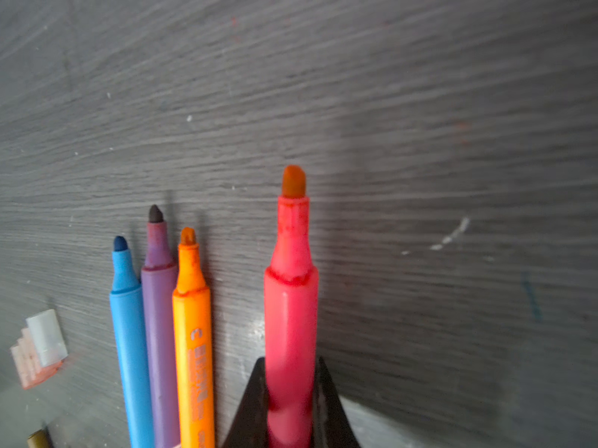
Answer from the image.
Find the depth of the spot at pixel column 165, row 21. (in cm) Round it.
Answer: About 10 cm.
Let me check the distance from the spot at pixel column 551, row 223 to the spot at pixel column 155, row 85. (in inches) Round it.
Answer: About 5 in.
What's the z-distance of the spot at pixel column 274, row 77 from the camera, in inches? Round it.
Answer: About 3 in.
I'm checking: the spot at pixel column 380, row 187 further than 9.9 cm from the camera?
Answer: Nope.
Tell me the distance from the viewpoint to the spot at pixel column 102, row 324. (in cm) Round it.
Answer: About 15 cm.
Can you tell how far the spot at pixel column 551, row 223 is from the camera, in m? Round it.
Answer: About 0.06 m.
